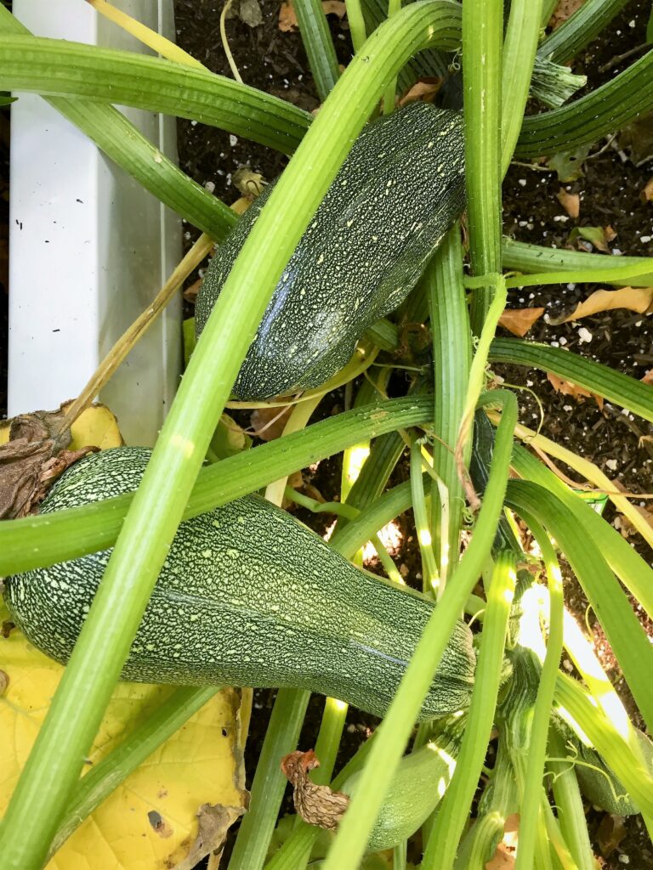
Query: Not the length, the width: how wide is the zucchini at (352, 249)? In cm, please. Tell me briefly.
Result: 11.1 cm, roughly.
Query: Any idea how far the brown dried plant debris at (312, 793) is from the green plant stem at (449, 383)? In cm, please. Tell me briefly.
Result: Around 27.9 cm, point to point.
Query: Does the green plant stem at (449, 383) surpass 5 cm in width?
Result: No
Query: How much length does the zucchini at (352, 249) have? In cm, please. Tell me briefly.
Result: Around 23.1 cm long.
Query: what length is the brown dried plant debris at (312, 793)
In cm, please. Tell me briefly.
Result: Probably 5.5 cm.
